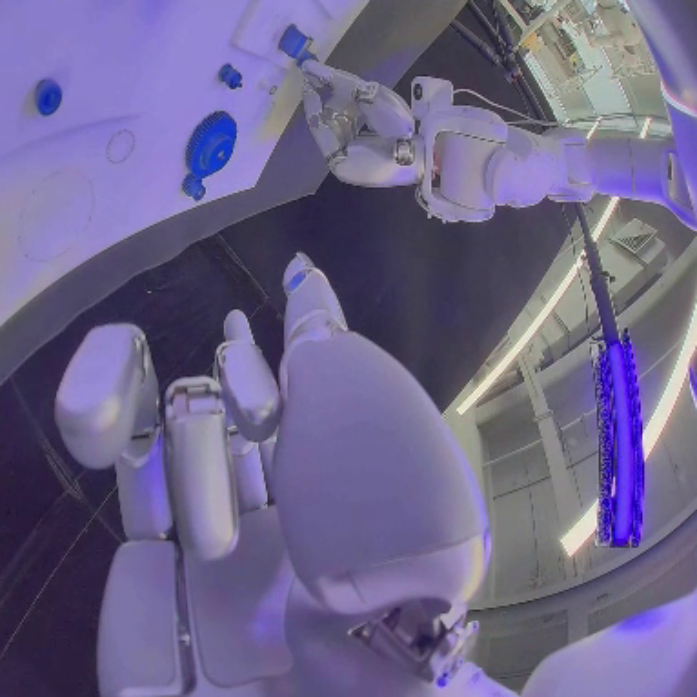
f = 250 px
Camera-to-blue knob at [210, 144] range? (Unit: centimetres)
18.0
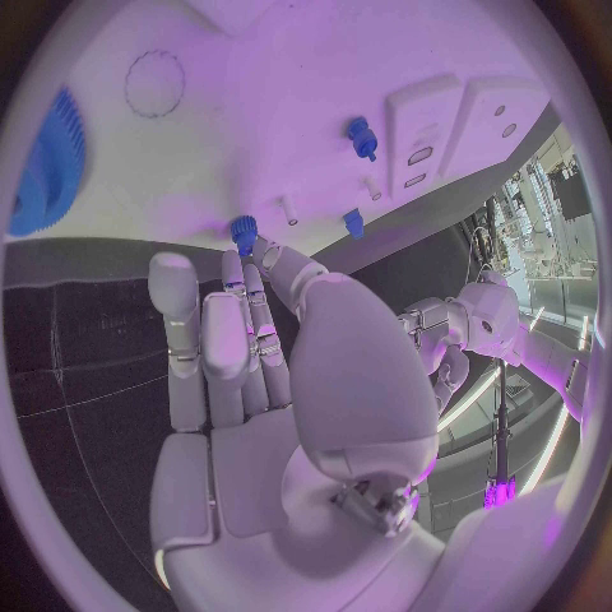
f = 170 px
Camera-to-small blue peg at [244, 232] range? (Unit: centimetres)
12.7
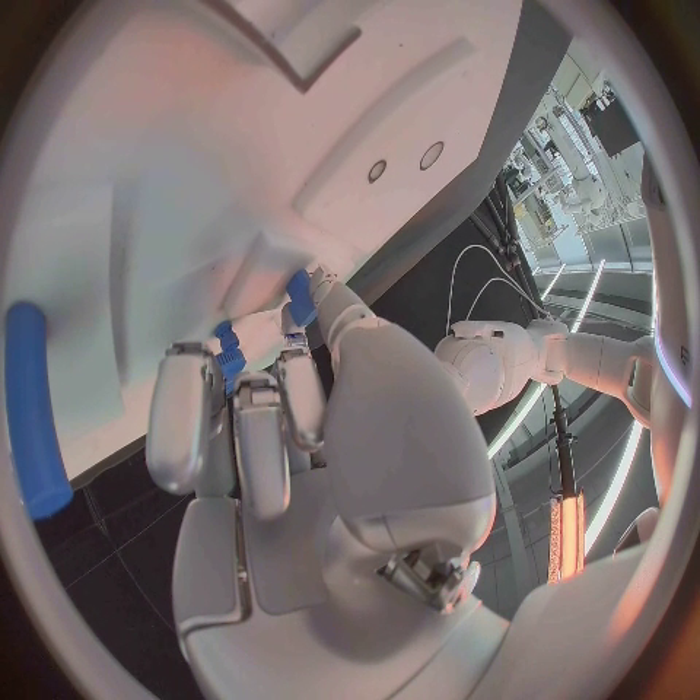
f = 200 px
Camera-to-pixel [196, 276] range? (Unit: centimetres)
7.4
